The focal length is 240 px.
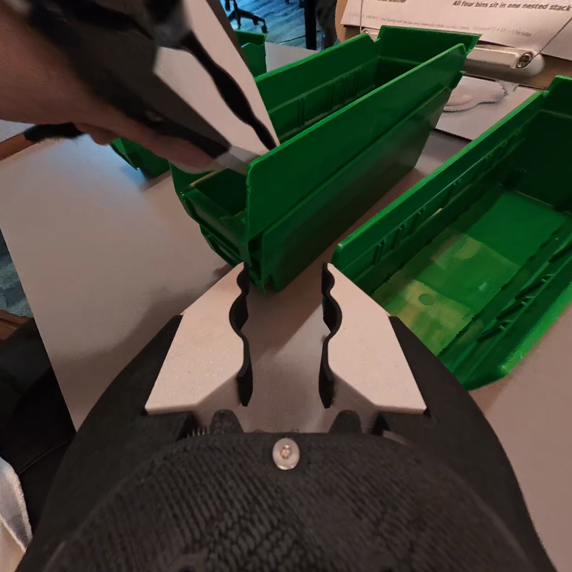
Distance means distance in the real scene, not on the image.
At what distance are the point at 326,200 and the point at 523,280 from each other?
0.565ft

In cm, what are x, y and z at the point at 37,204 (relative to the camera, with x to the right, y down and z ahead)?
(-42.8, -14.1, 41.3)

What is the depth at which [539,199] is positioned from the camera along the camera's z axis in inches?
10.70

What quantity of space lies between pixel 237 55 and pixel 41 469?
1.348 feet

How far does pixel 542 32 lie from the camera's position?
0.23 m

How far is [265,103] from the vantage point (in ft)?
0.70

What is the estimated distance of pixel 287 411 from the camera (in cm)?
20.1

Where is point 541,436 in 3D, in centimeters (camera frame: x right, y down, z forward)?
(18.2, 10.7, 17.1)

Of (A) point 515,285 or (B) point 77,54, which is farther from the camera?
(A) point 515,285

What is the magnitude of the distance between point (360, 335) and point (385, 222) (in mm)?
112

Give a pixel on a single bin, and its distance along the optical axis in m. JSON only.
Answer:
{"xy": [483, 266], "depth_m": 0.242}

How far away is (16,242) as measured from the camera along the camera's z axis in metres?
0.37

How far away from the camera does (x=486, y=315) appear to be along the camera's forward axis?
7.86 inches

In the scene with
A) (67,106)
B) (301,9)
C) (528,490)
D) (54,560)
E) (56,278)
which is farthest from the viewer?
(301,9)

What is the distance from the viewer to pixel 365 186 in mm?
245

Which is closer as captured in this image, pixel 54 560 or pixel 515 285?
pixel 54 560

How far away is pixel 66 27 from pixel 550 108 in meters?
0.36

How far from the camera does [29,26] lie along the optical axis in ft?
0.29
